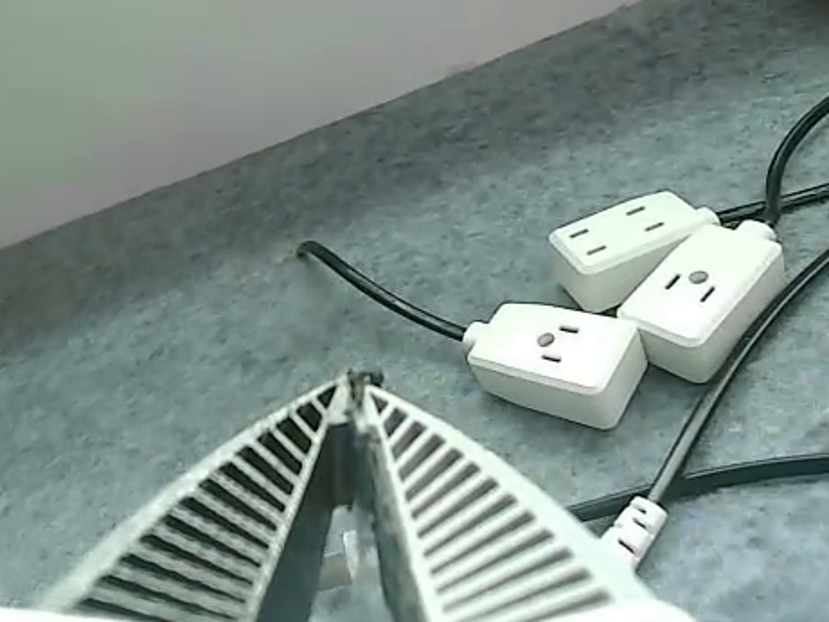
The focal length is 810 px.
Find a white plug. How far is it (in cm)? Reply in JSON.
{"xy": [606, 252], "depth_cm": 26.6}
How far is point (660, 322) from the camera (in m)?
0.239
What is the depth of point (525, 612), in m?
0.077
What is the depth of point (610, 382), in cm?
23.2
